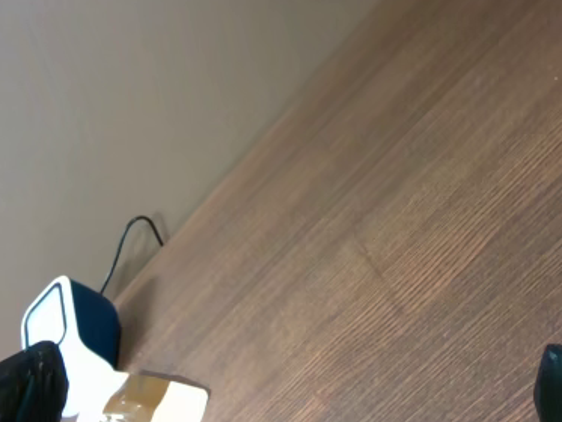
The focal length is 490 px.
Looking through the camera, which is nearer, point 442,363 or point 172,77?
point 442,363

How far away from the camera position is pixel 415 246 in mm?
312

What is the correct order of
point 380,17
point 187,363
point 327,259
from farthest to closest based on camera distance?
point 380,17 → point 187,363 → point 327,259

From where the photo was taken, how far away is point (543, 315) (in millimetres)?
225

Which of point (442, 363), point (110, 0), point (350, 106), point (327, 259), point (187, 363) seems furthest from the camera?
point (110, 0)

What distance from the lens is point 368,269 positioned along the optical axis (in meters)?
0.333

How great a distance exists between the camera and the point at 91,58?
544 millimetres

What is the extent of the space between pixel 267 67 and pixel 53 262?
1.195 ft

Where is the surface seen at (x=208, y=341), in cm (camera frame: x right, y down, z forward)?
(-6.2, 11.2, 43.2)

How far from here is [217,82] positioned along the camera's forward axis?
58.8 cm

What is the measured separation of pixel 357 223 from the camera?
1.211 ft

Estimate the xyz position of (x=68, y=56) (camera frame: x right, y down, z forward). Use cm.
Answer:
(-23.4, -17.1, 53.8)

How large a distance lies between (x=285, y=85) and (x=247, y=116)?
2.44 inches

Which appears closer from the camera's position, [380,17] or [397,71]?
[397,71]

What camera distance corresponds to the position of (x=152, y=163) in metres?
0.610

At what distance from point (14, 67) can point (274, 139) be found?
29.4cm

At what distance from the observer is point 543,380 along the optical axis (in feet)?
0.302

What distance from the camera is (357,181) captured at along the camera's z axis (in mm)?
401

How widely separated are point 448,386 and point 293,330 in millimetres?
135

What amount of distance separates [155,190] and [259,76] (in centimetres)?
19.4

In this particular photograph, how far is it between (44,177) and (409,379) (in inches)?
19.36

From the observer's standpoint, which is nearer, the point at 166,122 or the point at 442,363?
the point at 442,363

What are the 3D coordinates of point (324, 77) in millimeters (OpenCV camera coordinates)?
(53, -161, 579)
